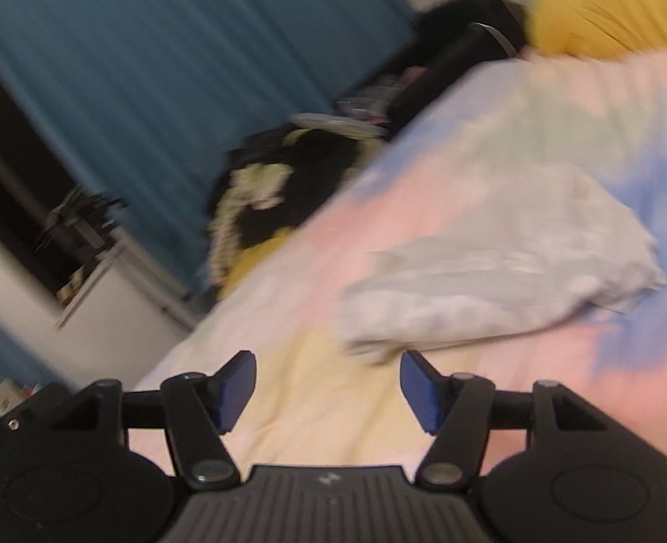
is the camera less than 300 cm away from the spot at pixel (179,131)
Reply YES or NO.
YES
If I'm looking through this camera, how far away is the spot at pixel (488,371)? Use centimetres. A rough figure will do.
33
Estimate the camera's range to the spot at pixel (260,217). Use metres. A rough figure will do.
1.33
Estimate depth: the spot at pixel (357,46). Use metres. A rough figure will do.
1.58
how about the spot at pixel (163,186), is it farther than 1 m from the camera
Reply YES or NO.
YES
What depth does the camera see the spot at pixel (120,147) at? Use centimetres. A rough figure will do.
143
